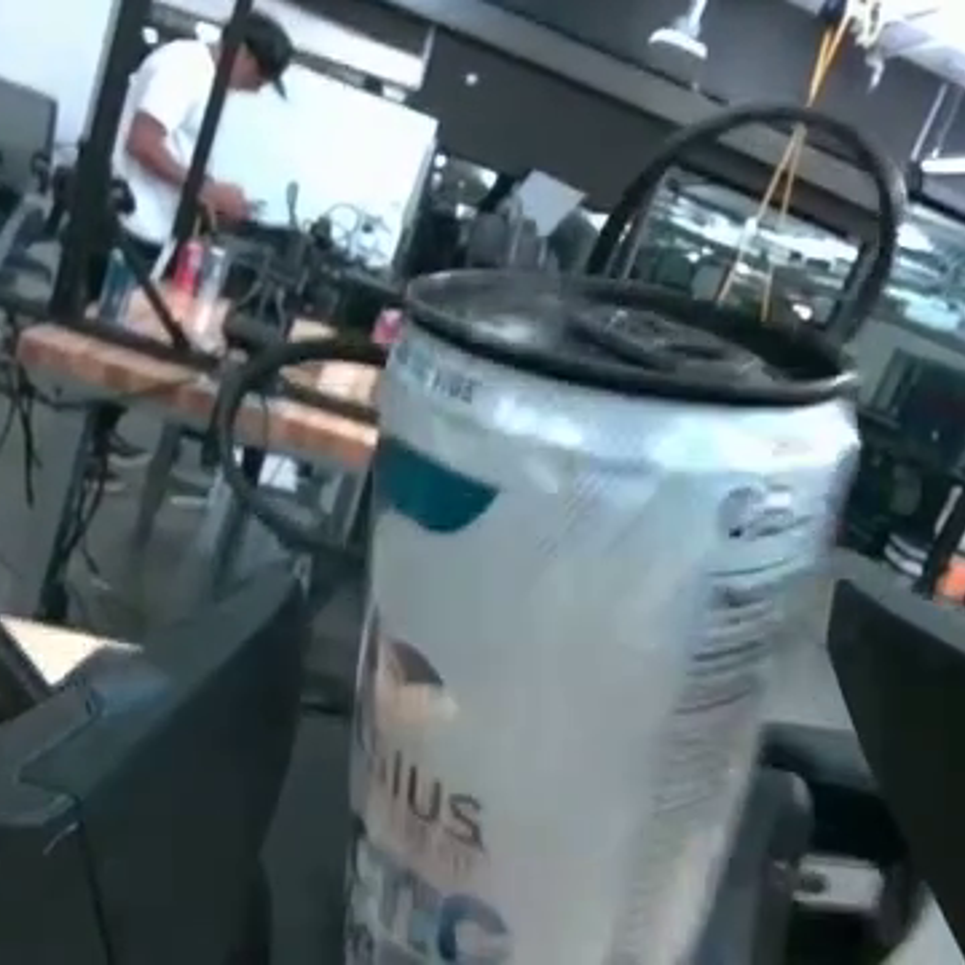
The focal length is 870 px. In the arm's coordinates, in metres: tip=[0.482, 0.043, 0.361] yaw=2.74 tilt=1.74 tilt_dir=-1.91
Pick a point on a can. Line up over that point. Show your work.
Can: pixel (593, 617)
Going straight down, the gripper lands at: (499, 860)
Gap right in the image: about -0.002 m
Gap up in the image: about -0.010 m (measured parallel to the ground, though from here the point appears above the landing spot)
Image right, in the arm's axes = (cos(yaw), sin(yaw)) = (cos(2.74), sin(2.74)) = (-0.920, 0.391)
Image up, in the arm's axes = (-sin(yaw), cos(yaw)) = (-0.391, -0.920)
Move = gap right * image right + gap up * image up = -0.002 * (-0.920, 0.391) + (-0.010) * (-0.391, -0.920) = (0.006, 0.008) m
New position = tip + move = (0.482, 0.043) + (0.006, 0.008) = (0.488, 0.051) m
Distance to move = sqrt(0.006^2 + 0.008^2) = 0.010 m
Lined up already (within 0.02 m)? 0.010 < 0.02, so yes
